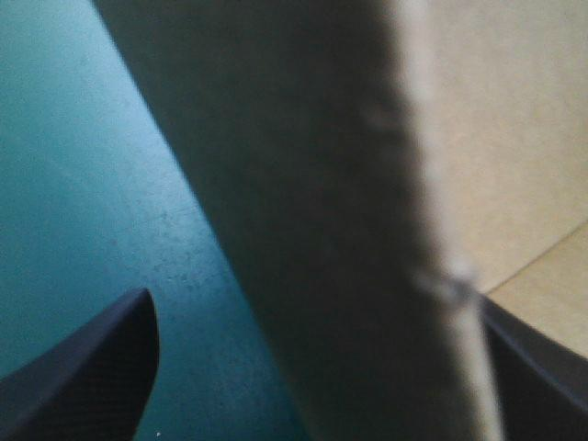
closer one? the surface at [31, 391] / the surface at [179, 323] The closer one is the surface at [31, 391].
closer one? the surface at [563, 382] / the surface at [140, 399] The closer one is the surface at [563, 382].
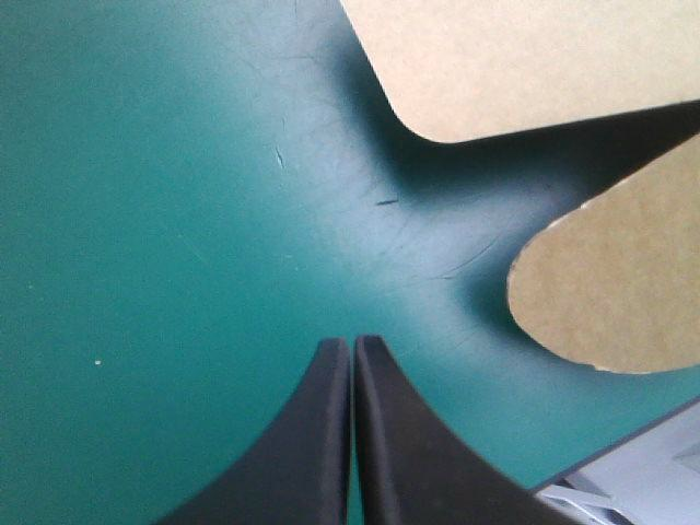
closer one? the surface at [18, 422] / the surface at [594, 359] The closer one is the surface at [594, 359].
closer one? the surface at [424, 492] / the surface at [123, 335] The closer one is the surface at [424, 492].
